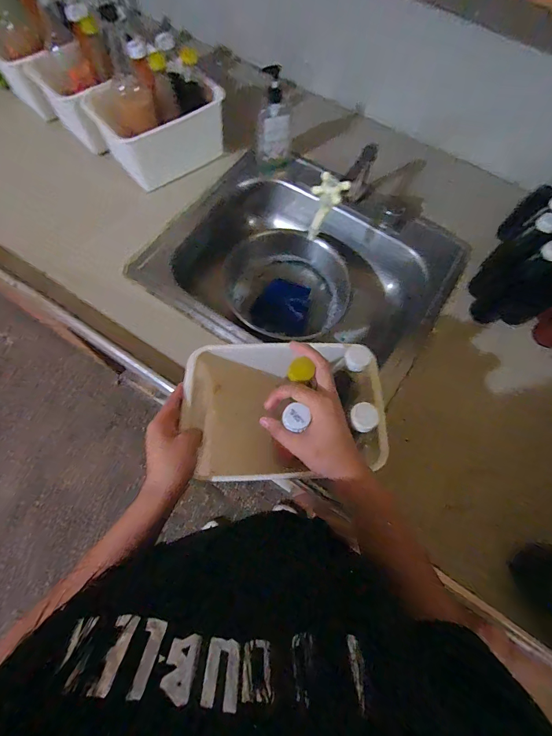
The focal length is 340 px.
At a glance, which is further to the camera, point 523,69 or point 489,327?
point 523,69

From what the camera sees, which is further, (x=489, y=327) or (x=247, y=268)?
(x=247, y=268)

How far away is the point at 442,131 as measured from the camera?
3.315 feet

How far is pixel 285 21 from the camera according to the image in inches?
36.31

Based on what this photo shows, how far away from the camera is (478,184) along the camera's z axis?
2.627 feet

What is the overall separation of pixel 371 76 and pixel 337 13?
0.175m

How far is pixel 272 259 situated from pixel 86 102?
496 mm

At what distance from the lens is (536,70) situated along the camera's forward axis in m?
0.846

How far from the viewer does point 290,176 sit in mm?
859

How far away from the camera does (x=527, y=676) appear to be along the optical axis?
20.71 inches

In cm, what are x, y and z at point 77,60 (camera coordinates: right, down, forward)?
(-42.8, -66.2, 73.3)

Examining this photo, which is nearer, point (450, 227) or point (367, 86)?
point (450, 227)

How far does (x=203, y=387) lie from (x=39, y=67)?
80.2 cm

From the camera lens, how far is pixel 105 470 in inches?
27.56

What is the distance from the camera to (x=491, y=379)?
0.700 m

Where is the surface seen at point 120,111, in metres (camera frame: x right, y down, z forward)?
(-0.335, -0.552, 0.735)

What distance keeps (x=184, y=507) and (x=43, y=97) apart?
96.3 cm

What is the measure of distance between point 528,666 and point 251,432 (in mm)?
567

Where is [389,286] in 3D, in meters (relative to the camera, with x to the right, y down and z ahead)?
(0.280, -0.202, 0.842)

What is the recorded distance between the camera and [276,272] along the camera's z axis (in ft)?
2.800

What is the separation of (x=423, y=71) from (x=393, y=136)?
0.305 meters

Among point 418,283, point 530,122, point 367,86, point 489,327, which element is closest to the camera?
point 489,327

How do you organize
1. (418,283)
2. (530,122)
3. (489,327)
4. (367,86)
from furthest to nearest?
(367,86) > (530,122) > (418,283) > (489,327)
